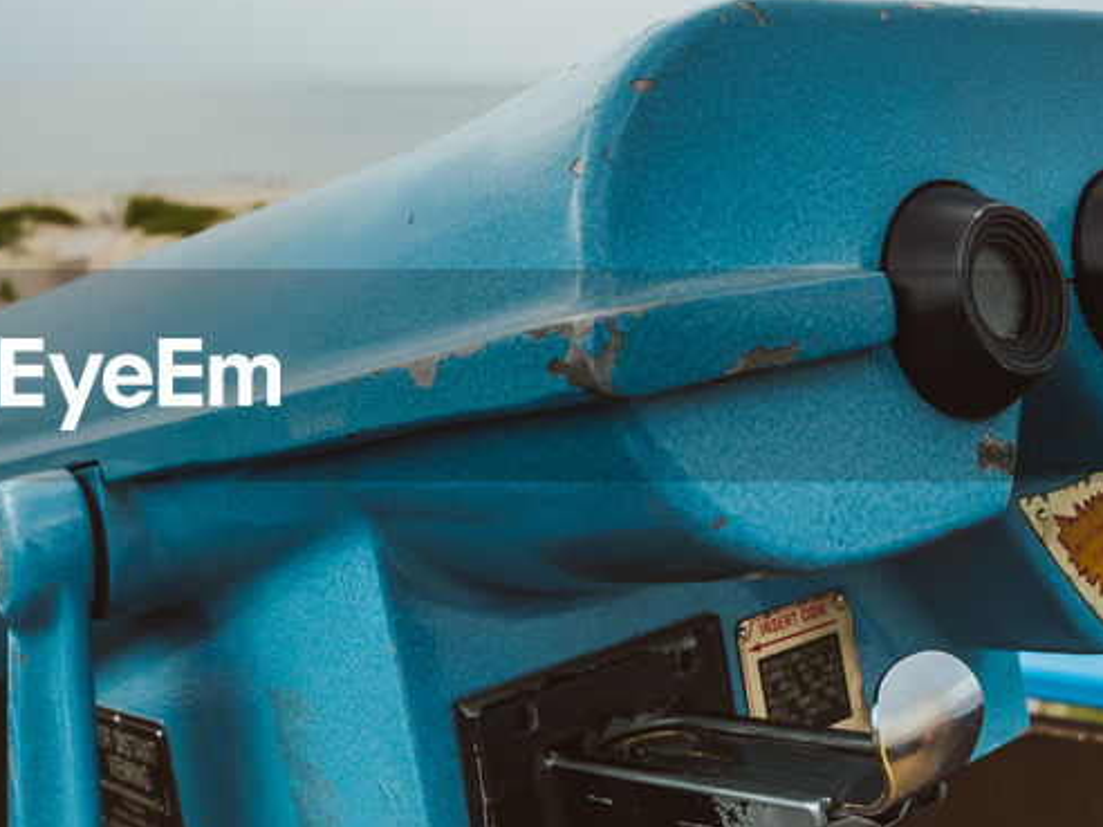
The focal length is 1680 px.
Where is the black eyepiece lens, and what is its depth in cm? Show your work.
Pixel: (974, 299)
Endpoints: (947, 182), (996, 411)
Span in pixels = sqrt((996 - 947)**2 + (411 - 182)**2) = 234 px
True span ~ 5.8 cm
Depth = focal length * true span / span in pixels = 1680 * 5.8 / 234 = 41.6 cm
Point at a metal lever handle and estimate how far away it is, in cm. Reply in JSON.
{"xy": [749, 787], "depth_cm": 41.2}
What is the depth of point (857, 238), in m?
0.42
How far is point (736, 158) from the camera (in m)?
0.40
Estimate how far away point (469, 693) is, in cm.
47.6
